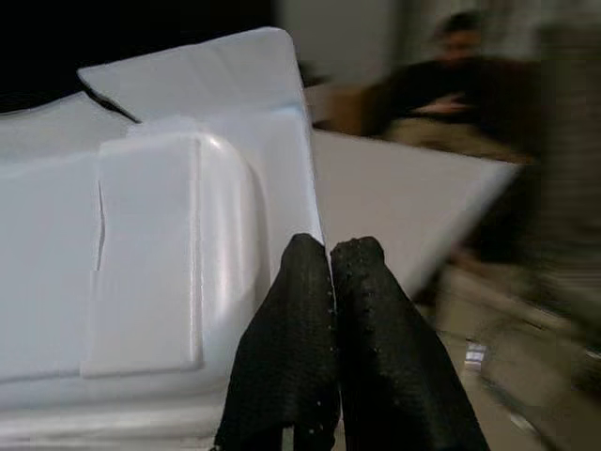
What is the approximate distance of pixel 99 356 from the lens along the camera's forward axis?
98mm

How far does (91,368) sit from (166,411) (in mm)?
22

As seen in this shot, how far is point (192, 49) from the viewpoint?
0.404 ft

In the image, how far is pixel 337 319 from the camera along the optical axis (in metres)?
0.07

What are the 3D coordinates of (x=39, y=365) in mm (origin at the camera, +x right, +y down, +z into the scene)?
(-70, 39, 103)

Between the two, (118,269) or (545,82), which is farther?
(545,82)

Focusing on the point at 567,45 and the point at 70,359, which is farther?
the point at 567,45

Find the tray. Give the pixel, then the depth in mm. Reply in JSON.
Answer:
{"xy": [161, 283], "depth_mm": 101}

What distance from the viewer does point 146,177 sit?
0.375 feet

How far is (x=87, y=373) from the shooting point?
0.319ft

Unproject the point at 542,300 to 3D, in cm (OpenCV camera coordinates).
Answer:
(59.4, 19.2, 93.2)

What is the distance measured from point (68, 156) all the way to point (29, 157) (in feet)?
0.08

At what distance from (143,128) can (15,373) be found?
83 mm

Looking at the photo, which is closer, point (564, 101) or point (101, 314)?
point (101, 314)

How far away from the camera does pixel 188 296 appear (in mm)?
98

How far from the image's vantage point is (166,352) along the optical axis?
3.67 inches

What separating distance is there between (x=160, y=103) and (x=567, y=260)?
98.7cm

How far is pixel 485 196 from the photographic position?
0.49 meters
